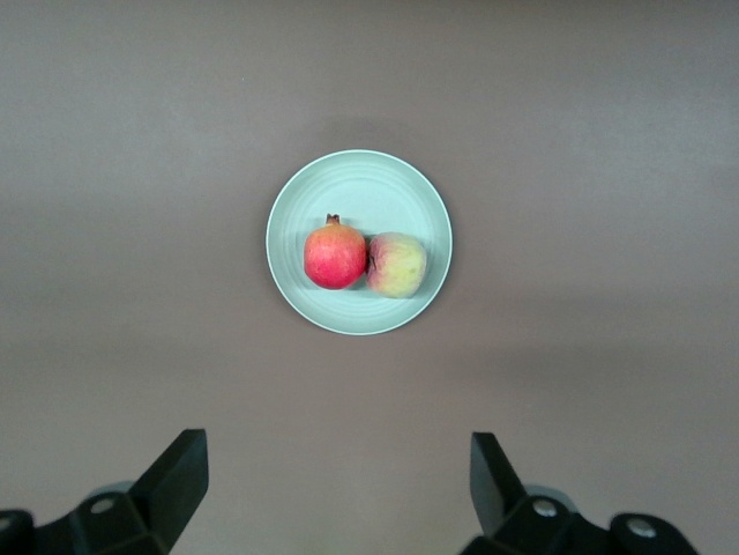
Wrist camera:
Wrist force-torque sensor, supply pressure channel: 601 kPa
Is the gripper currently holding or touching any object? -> No, the gripper's fingers are open and are not holding anything.
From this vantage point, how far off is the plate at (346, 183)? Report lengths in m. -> 0.549 meters.
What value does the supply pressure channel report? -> 601 kPa
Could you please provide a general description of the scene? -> The view looks down on a plain, greyish-brown surface with a round, pale green plate on it. A red pomegranate and a yellow-green and reddish fruit resembling an apple rest side by side on the plate. Two black gripper fingers are visible along the lower edge of the view.
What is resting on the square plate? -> The plate is round; two fruits rest on it.
